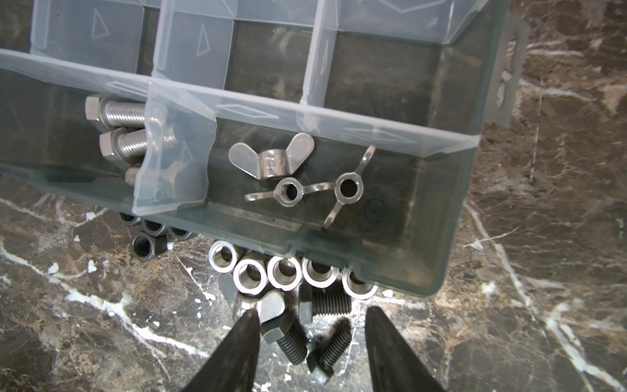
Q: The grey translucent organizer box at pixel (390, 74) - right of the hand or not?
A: yes
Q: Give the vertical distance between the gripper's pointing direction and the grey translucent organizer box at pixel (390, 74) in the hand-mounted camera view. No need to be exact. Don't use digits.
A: up: nine centimetres
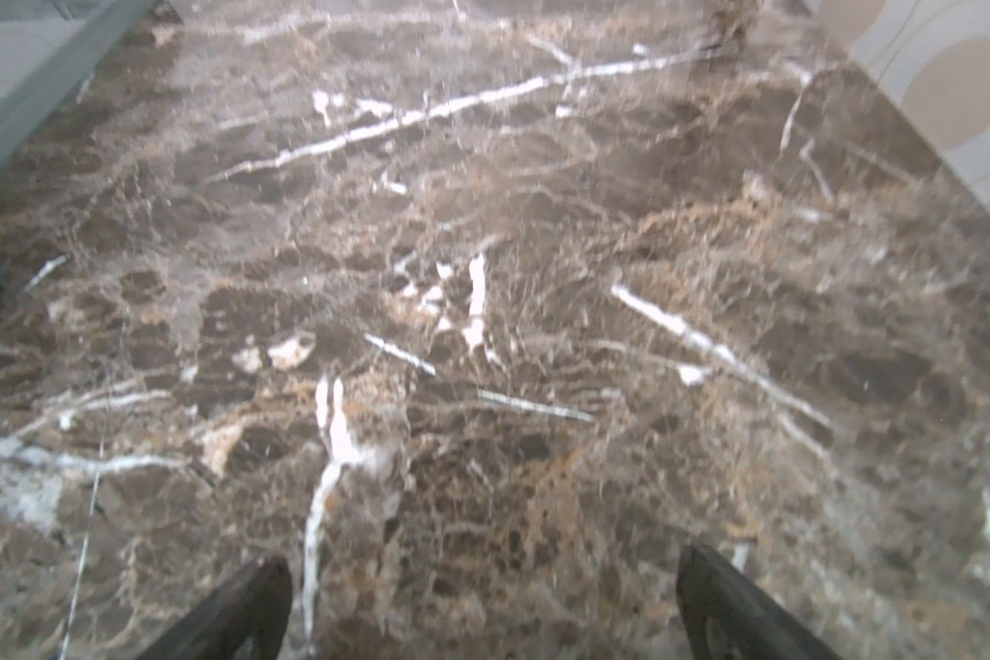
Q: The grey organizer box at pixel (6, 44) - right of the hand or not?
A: no
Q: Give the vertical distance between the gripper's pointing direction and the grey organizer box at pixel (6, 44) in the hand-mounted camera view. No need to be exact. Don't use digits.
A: up: twelve centimetres
